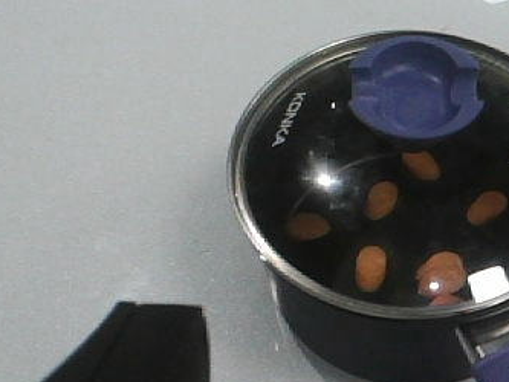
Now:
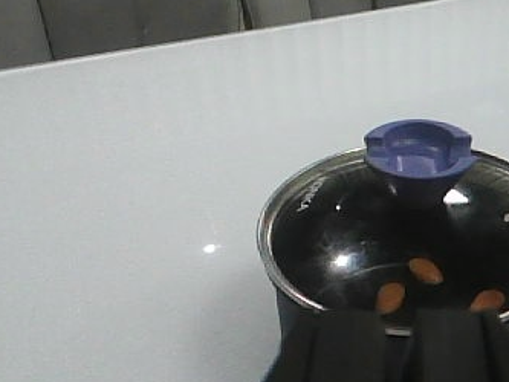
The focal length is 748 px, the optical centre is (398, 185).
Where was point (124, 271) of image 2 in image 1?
[90, 155]
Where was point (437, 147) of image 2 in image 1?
[438, 76]
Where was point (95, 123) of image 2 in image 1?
out of view
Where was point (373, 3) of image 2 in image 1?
out of view
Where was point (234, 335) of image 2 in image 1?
[216, 242]
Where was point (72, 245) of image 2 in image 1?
[29, 118]
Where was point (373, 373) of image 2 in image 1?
on the gripper
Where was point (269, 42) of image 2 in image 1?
out of view
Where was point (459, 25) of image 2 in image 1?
out of view
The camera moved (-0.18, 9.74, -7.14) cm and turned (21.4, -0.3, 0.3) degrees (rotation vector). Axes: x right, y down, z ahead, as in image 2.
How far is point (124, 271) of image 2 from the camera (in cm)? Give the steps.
In image 1: (90, 155)
Lens distortion: small
Corrected for the turn = (90, 155) rotated by (-21.4, 0.3, -0.3) degrees = (78, 446)
Shift in y = 446 − 271 = 175 px
Pixels from centre = 446 − 185 = 261 px
Depth = (focal length × move down − pixels from centre × move ahead) / shift = (748 × 9.74 − 261 × (-7.14)) / 175 = (7285.52 − (-1863.54)) / 175 = 9149.06 / 175 = 52.3 cm
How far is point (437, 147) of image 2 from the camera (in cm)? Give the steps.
In image 1: (438, 76)
Lens distortion: small
Corrected for the turn = (438, 76) rotated by (-21.4, 0.3, -0.3) degrees = (443, 359)
Shift in y = 359 − 147 = 212 px
Pixels from centre = 359 − 185 = 174 px
Depth = (focal length × move down − pixels from centre × move ahead) / shift = (748 × 9.74 − 174 × (-7.14)) / 212 = (7285.52 − (-1242.36)) / 212 = 8527.88 / 212 = 40.2 cm
